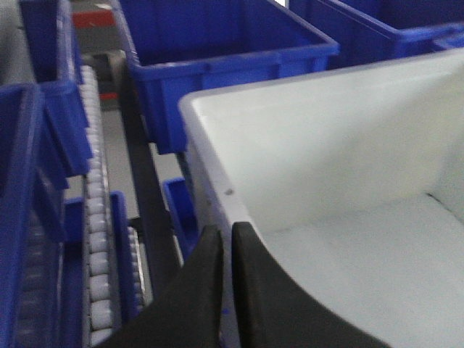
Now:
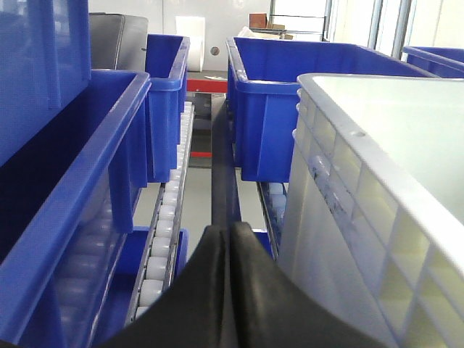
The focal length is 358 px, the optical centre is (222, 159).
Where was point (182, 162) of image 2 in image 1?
[97, 145]
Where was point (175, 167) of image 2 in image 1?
[91, 156]
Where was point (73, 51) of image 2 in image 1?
out of view
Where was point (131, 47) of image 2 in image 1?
[6, 28]
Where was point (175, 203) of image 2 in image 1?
[99, 195]
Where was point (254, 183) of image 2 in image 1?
[170, 153]
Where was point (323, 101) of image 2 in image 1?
[203, 142]
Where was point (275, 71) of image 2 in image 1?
[169, 21]
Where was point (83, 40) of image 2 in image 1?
out of view
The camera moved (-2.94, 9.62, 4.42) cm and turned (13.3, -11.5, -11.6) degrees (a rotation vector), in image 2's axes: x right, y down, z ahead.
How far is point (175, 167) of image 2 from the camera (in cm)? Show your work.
In image 1: (91, 156)
Lens distortion: small
Corrected for the turn = (91, 156) rotated by (-13.3, 11.5, 11.6) degrees = (161, 220)
Parallax in y = 220 − 167 = 53 px
Pixels from centre = 220 − 159 = 61 px
Depth = (focal length × move down − pixels from centre × move ahead) ÷ parallax = (358 × 9.62 − 61 × 4.42) ÷ 53 = (3443.96 − 269.62) ÷ 53 = 3174.34 ÷ 53 = 59.9 cm
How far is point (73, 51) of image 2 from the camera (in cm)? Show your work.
In image 1: out of view, so can't triangulate
Depth by eye ≈ 39.5 cm
